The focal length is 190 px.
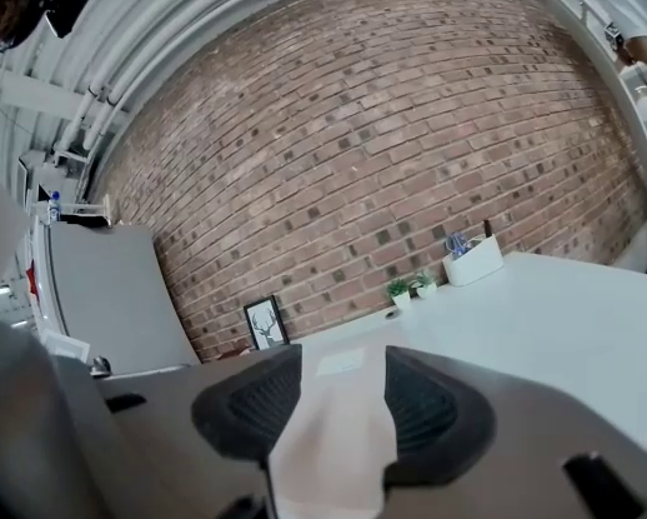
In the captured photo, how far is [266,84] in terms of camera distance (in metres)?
0.637

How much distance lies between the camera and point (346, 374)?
0.928ft

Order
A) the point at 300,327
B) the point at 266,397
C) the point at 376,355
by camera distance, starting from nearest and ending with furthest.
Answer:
the point at 266,397
the point at 376,355
the point at 300,327

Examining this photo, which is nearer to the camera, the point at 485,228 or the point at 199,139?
the point at 485,228

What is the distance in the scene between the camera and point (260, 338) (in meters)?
0.705

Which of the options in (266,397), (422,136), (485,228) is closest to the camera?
(266,397)

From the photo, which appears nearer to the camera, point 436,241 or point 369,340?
point 369,340

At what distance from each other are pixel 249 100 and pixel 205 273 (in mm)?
793

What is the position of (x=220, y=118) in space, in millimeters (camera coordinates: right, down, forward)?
(-493, -649, 705)

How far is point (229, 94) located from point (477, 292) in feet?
4.137

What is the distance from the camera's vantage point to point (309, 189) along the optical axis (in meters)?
0.642

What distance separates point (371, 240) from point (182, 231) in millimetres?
868

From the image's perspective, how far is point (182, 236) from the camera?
0.812 meters

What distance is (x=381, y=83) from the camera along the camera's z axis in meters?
0.532

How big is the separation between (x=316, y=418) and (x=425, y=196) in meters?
0.642

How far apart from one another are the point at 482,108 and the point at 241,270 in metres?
1.153

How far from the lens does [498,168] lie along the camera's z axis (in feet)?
1.542

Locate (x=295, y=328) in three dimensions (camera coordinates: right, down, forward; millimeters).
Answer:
(-111, 267, 715)

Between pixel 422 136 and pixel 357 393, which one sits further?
pixel 422 136

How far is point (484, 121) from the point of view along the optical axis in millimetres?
458

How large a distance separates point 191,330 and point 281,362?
42.12 inches

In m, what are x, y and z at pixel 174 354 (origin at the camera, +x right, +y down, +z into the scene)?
(-0.676, 0.425, 0.691)

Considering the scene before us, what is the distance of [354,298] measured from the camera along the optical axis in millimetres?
647
